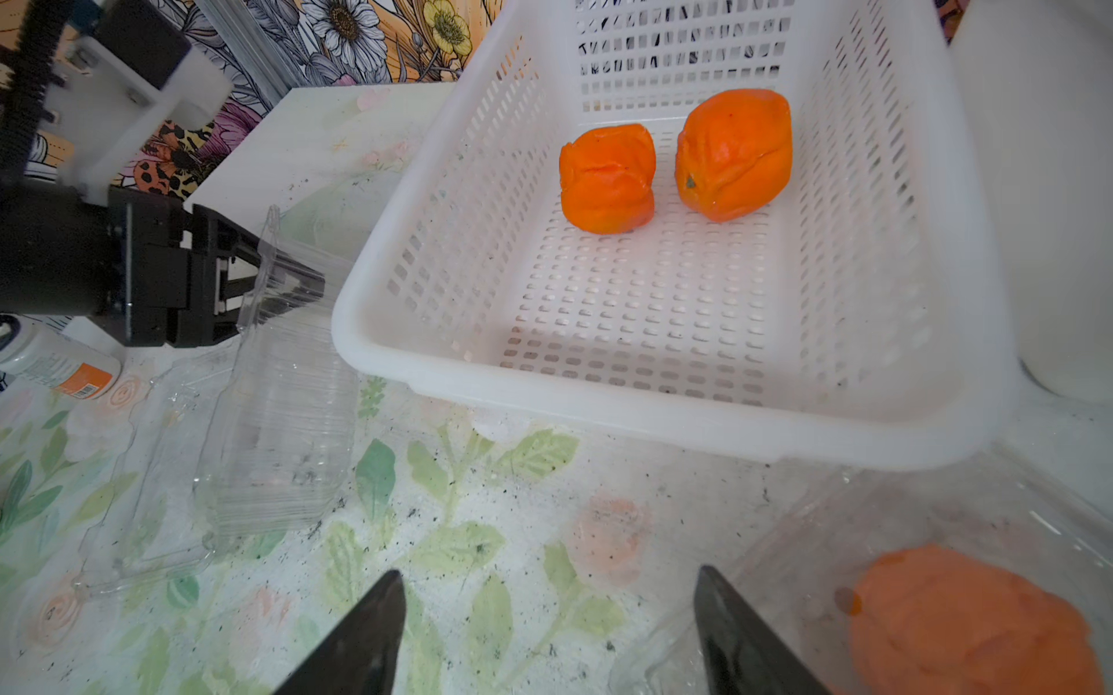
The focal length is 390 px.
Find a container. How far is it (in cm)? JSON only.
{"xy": [806, 329], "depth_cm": 23.8}
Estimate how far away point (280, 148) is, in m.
0.517
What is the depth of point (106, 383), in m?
0.367
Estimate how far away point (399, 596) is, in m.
0.089
